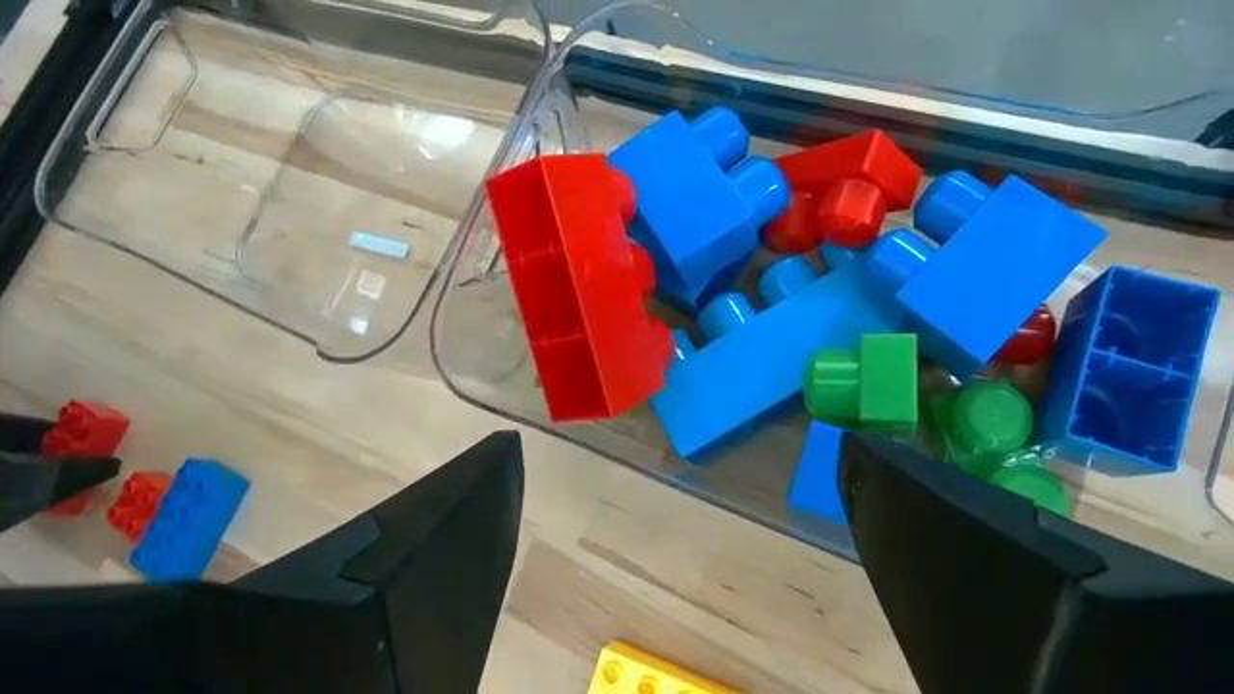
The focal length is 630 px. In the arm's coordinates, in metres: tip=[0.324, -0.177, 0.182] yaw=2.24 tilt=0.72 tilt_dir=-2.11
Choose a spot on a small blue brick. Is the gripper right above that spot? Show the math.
Small blue brick: at (816, 479)
Spot straight below the gripper: (777, 511)
Gap right in the picture ≈ 0.020 m
Gap up in the picture ≈ 0.007 m
Picture right, in the arm's axes = (cos(yaw), sin(yaw)) = (cos(2.24), sin(2.24)) = (-0.620, 0.784)
Picture up, in the arm's axes = (-sin(yaw), cos(yaw)) = (-0.784, -0.620)
Move = gap right × picture right + gap up × picture up = 0.020 × (-0.620, 0.784) + 0.007 × (-0.784, -0.620) = (-0.018, 0.011) m
New position = tip + move = (0.324, -0.177) + (-0.018, 0.011) = (0.306, -0.166) m
Distance to move = √((-0.018)² + 0.011²) = 0.021 m
Lined up (within 0.02 m)? 0.021 ≥ 0.02, so no
